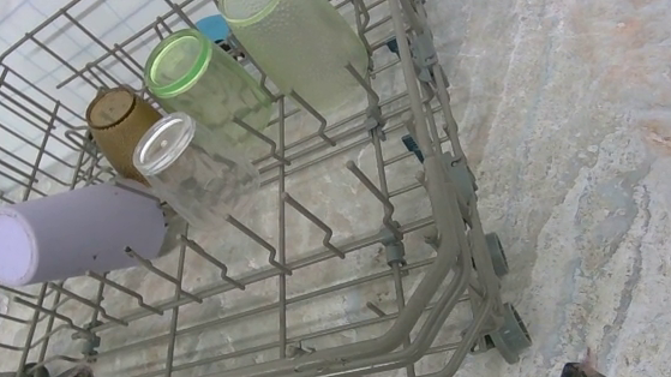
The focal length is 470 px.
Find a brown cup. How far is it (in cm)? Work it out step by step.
Location: (118, 115)
Edges: (112, 166), (128, 91)
Apparent span = √((128 − 112)² + (166 − 91)²) = 77 px
Real span ≈ 7.2 cm
Depth = focal length × real span / apparent span = 470 × 7.2 / 77 = 43.9 cm
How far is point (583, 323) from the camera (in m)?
0.261
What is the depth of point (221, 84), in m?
0.385
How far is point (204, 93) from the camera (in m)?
0.377
